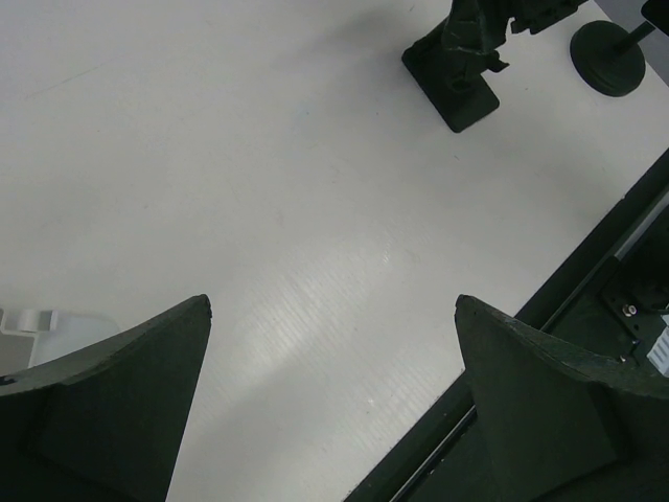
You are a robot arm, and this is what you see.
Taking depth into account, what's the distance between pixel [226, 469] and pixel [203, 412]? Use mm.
48
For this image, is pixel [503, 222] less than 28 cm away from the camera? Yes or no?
no
